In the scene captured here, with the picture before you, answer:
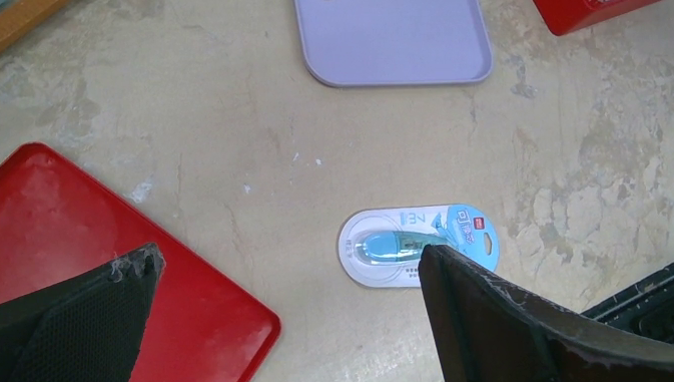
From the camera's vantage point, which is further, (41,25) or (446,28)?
(446,28)

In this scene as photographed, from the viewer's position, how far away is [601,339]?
0.248 ft

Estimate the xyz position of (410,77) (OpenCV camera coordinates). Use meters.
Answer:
(0.076, -0.119, 0.452)

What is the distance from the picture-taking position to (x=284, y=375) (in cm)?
35.1

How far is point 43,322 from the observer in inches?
3.25

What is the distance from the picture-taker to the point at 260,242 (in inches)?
14.48

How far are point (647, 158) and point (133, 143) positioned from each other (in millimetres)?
584

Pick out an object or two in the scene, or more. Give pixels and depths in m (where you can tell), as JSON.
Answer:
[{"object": "red lid", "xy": [41, 237], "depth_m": 0.315}, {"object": "packet", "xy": [417, 245]}]

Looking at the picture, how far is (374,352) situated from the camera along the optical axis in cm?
37.7

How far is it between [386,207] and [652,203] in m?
0.35

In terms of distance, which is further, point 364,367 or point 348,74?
point 348,74

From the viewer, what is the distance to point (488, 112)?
477 millimetres

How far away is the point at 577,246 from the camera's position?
0.47 meters

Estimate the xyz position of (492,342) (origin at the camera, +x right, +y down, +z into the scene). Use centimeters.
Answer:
(3.7, 3.6, 10.5)

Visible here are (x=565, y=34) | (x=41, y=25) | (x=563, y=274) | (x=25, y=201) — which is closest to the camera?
(x=25, y=201)

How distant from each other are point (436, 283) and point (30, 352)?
0.354 feet

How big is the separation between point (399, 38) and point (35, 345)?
1.453 feet

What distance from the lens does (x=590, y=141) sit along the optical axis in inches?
20.27
